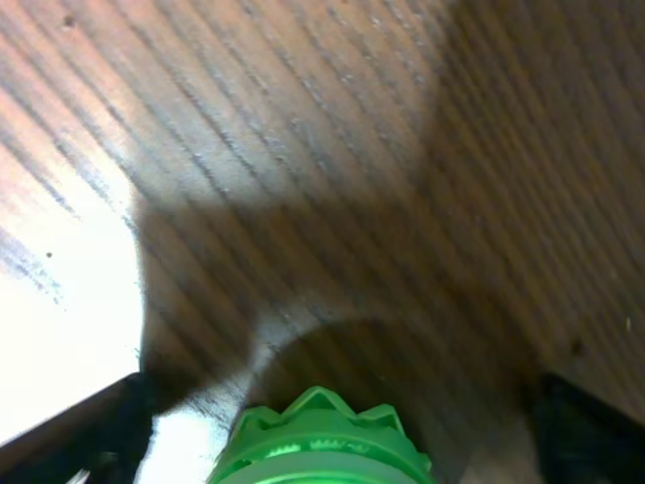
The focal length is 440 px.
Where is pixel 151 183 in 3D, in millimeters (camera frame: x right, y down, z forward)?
(-32, -11, 83)

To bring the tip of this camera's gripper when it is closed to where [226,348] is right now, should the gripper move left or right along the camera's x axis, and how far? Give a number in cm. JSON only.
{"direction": "left", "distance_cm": 2.3}

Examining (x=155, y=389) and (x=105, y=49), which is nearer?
(x=105, y=49)

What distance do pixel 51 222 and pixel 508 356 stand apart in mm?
97

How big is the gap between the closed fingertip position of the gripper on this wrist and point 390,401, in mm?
13

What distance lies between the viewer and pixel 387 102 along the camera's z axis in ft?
0.256

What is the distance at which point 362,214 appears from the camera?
0.084m

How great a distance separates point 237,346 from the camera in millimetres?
93

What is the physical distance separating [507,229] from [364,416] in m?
0.049

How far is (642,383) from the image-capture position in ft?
0.309

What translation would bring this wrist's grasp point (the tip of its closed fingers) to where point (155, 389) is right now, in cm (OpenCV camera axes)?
(-3.9, -0.2, 0.2)

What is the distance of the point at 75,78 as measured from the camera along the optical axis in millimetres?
78

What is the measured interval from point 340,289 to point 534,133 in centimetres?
4.7

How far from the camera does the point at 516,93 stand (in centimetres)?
7.7

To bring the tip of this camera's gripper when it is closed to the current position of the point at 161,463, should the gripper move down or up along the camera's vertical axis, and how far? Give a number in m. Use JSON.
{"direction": "down", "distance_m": 0.018}

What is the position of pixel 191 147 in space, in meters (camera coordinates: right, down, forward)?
(-0.024, -0.018, 0.082)

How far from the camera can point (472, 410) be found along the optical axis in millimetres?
97

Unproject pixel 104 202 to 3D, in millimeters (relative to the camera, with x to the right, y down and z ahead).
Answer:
(-42, -8, 85)

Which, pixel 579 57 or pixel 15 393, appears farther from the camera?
pixel 15 393

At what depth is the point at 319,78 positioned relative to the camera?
0.077 meters

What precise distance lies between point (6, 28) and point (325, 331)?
7.9 cm

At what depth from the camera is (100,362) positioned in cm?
9.5
